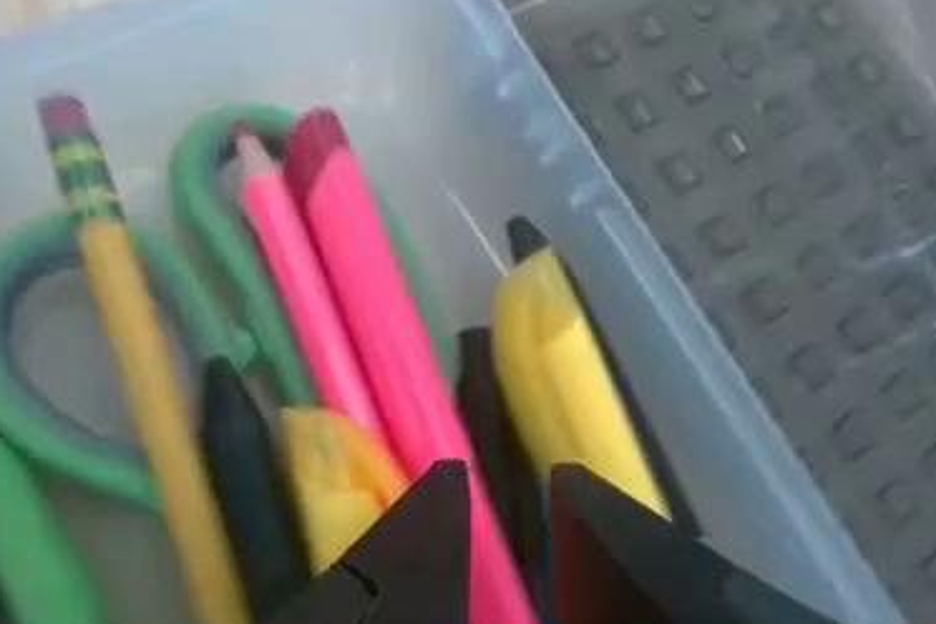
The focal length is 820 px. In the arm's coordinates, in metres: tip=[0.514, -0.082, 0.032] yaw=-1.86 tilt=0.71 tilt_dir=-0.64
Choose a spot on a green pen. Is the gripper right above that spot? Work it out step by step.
Green pen: at (46, 590)
Going straight down, the gripper lands at: (429, 523)
Gap right in the image ≈ -0.060 m
Gap up in the image ≈ -0.013 m
Image right, in the arm's axes = (cos(yaw), sin(yaw)) = (cos(-1.86), sin(-1.86)) = (-0.285, -0.958)
Image up, in the arm's axes = (-sin(yaw), cos(yaw)) = (0.958, -0.285)
Move = gap right × image right + gap up × image up = -0.060 × (-0.285, -0.958) + (-0.013) × (0.958, -0.285) = (0.005, 0.061) m
New position = tip + move = (0.514, -0.082) + (0.005, 0.061) = (0.519, -0.021) m
Length of the move = √(0.005² + 0.061²) = 0.061 m
Lined up (within 0.02 m)? 0.061 ≥ 0.02, so no
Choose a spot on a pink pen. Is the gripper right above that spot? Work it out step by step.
Pink pen: at (270, 207)
Going straight down, the gripper lands at: (429, 523)
Gap right in the image ≈ -0.034 m
Gap up in the image ≈ 0.046 m
Image right, in the arm's axes = (cos(yaw), sin(yaw)) = (cos(-1.86), sin(-1.86)) = (-0.285, -0.958)
Image up, in the arm's axes = (-sin(yaw), cos(yaw)) = (0.958, -0.285)
Move = gap right × image right + gap up × image up = -0.034 × (-0.285, -0.958) + 0.046 × (0.958, -0.285) = (0.054, 0.019) m
New position = tip + move = (0.514, -0.082) + (0.054, 0.019) = (0.568, -0.063) m
Length of the move = √(0.054² + 0.019²) = 0.057 m
Lined up (within 0.02 m)? 0.057 ≥ 0.02, so no
